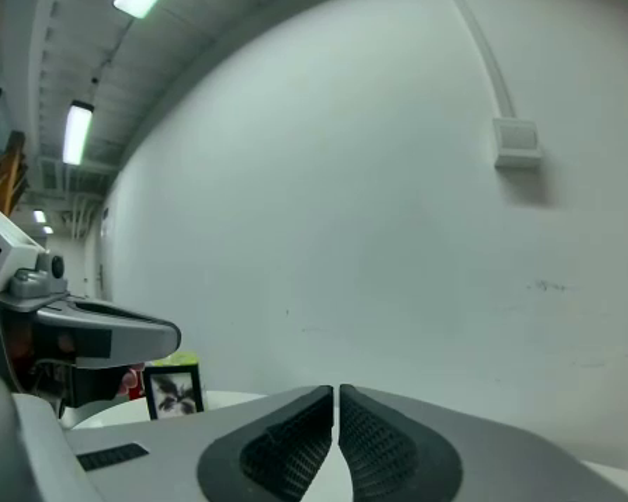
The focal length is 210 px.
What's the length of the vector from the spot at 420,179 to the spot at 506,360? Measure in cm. Looks like 40.4 cm.
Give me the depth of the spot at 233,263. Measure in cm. Around 70.0 cm.
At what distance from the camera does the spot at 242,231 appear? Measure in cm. Maybe 68.8 cm.
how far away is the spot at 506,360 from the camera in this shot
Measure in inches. I'd estimate 10.8 in.
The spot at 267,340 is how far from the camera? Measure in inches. I'd estimate 23.3 in.
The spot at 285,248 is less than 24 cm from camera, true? Nope.
